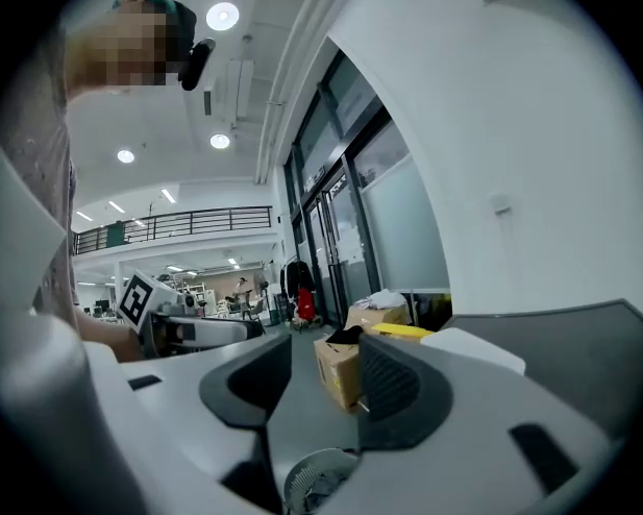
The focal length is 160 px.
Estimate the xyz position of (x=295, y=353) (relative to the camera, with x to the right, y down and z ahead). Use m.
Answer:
(-0.383, 1.416, 2.084)

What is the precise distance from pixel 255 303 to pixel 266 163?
4.19m

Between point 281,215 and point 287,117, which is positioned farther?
point 281,215

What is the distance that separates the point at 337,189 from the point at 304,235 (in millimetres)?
1724

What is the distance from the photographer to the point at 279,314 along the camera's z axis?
4.11m

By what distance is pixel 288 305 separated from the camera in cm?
361.3

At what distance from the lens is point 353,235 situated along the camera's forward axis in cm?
200.8

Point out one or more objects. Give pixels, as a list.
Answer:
- white basket (318, 481)

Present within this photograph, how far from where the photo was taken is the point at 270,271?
5203 millimetres

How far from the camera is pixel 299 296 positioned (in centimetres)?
294.5

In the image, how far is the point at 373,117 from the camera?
4.156ft

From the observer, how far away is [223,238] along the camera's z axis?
4.21 meters

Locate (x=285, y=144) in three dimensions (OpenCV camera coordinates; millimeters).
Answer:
(-968, -2986, 3560)

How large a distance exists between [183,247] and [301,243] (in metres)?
3.48

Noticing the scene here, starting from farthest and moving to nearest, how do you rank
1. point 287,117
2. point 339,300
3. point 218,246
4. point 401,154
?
point 218,246, point 287,117, point 339,300, point 401,154

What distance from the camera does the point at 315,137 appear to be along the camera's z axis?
2759 millimetres

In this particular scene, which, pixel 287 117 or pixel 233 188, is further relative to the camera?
pixel 233 188

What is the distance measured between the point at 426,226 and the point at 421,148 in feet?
2.09
